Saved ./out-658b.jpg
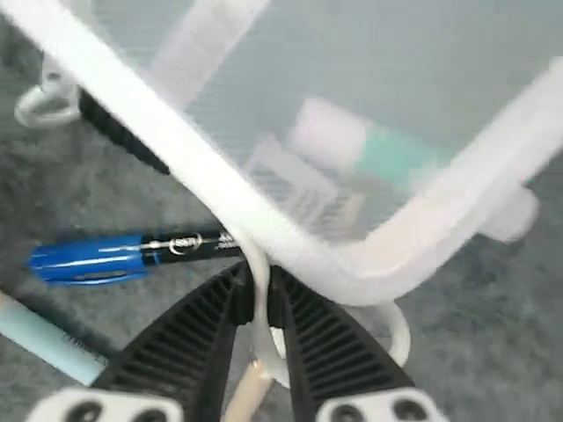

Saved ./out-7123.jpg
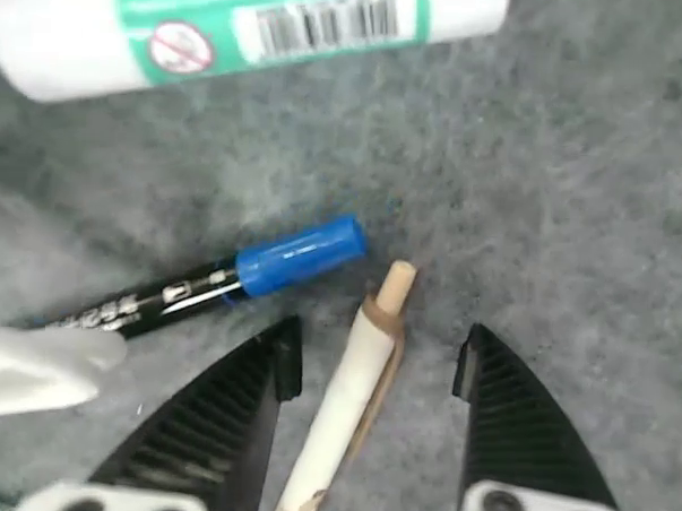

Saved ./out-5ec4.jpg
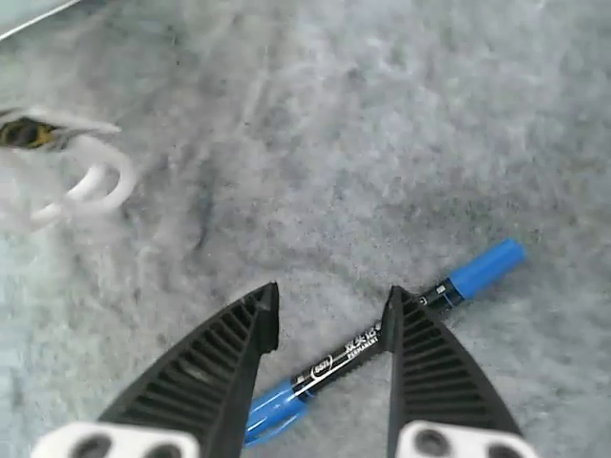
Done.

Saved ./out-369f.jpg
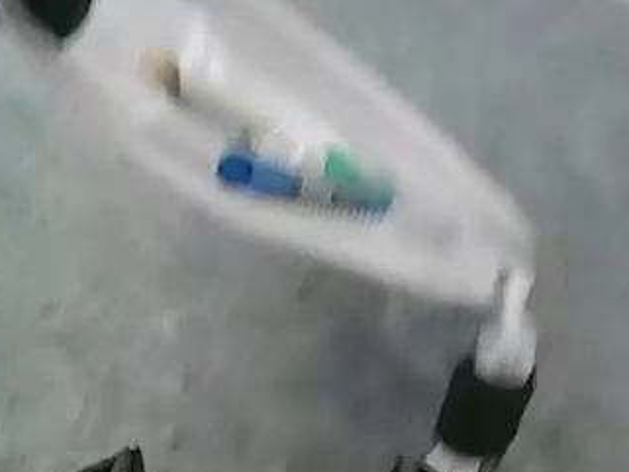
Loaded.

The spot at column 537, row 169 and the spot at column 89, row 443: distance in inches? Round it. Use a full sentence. Going straight from the spot at column 537, row 169 to the spot at column 89, row 443 covers 9in.
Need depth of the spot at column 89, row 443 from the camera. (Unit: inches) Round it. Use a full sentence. The spot at column 89, row 443 has a depth from the camera of 11in.
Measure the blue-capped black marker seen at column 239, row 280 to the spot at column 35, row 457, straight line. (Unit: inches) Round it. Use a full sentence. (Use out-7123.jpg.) The 3D distance between the blue-capped black marker seen at column 239, row 280 and the spot at column 35, row 457 comes to 4in.
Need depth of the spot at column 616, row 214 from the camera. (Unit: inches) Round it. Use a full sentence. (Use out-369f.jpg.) Looking through the camera, the spot at column 616, row 214 is about 16in away.
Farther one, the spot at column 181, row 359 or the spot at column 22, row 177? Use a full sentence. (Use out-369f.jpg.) Depth comparison of the spot at column 181, row 359 and the spot at column 22, row 177: the farther is the spot at column 22, row 177.
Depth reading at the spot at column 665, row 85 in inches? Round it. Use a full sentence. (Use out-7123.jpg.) The camera is separated from the spot at column 665, row 85 by 4in.
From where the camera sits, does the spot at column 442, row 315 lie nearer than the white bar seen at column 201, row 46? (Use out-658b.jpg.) Nope.
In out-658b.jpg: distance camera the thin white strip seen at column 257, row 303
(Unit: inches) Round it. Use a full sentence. The camera depth at the thin white strip seen at column 257, row 303 is 5in.
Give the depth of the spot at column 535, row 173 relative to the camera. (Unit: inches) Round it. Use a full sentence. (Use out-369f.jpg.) The spot at column 535, row 173 appears at a camera distance of 16in.
